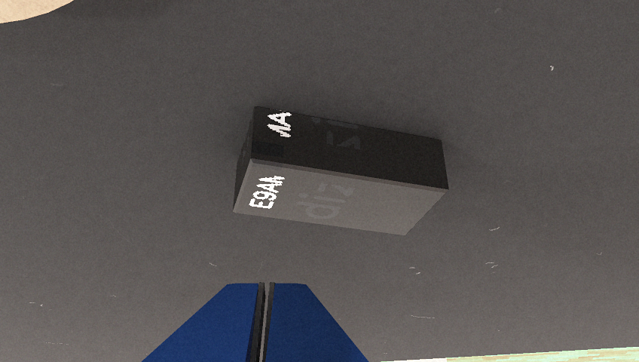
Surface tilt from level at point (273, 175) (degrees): 0
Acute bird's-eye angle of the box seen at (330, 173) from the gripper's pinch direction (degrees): 17
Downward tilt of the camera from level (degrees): 32
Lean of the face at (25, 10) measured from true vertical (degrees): 90
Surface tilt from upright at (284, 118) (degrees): 0
